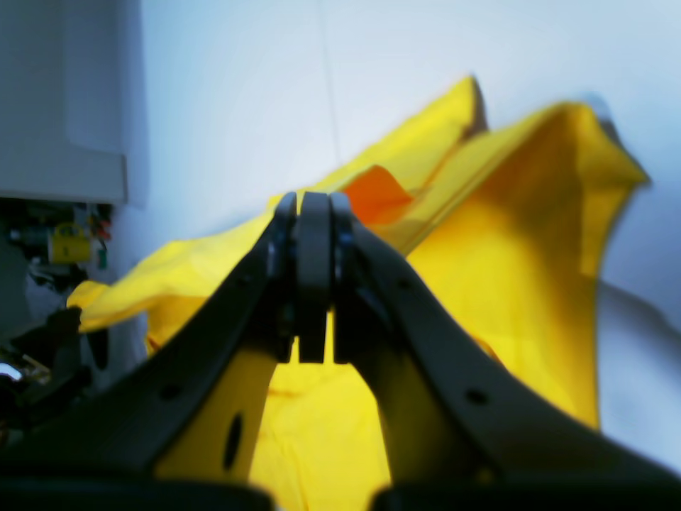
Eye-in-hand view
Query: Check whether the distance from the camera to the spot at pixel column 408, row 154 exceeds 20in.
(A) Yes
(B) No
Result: (B)
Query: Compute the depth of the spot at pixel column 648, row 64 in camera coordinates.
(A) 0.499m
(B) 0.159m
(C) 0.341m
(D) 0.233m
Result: (B)
